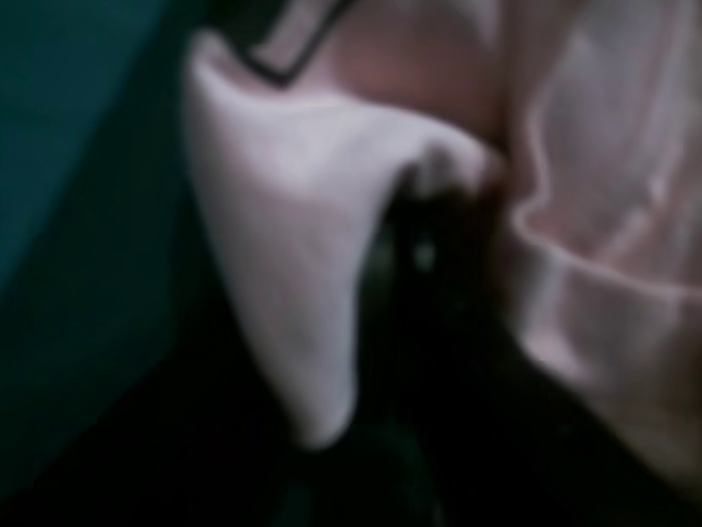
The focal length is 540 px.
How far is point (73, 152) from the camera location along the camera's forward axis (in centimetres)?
9.9

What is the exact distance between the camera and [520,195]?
11.4cm

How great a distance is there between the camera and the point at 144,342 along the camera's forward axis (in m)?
0.106

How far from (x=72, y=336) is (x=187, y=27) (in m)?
0.062

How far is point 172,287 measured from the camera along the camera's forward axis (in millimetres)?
107

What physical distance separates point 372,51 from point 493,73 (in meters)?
0.026

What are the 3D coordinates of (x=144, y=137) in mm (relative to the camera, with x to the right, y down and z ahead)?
(-39, -24, 103)

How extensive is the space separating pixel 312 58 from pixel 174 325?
58mm

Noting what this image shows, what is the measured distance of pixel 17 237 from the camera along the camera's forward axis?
9.7 cm

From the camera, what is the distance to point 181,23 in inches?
4.10

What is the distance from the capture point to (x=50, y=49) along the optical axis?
0.097 metres

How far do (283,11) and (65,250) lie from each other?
0.194 feet

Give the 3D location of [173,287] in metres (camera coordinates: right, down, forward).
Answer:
(-0.035, 0.005, 0.107)

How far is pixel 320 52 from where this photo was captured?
4.02 inches

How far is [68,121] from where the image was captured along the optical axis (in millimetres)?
99

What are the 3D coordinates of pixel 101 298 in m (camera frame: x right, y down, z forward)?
(-0.047, 0.007, 0.103)

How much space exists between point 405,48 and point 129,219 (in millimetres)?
63
